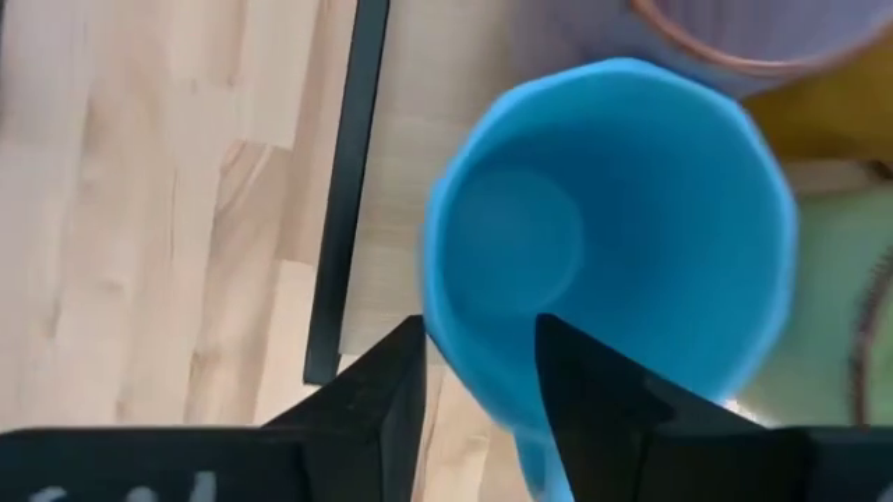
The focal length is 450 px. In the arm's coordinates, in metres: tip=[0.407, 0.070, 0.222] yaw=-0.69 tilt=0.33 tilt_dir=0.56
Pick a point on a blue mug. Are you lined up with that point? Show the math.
Blue mug: pixel (611, 214)
Where the gripper would land: (424, 262)
Offset right in the image ≈ 0.051 m
Offset up in the image ≈ 0.029 m
Image right, in the arm's axes = (cos(yaw), sin(yaw)) = (cos(-0.69), sin(-0.69)) = (0.771, -0.637)
Image up, in the arm's axes = (-sin(yaw), cos(yaw)) = (0.637, 0.771)
Move = offset right × image right + offset up × image up = 0.051 × (0.771, -0.637) + 0.029 × (0.637, 0.771) = (0.058, -0.010) m
Goal = tip + move = (0.407, 0.070) + (0.058, -0.010) = (0.465, 0.060) m
Distance to move = √(0.058² + (-0.010)²) = 0.059 m
Lined up (within 0.02 m)? 0.059 ≥ 0.02, so no
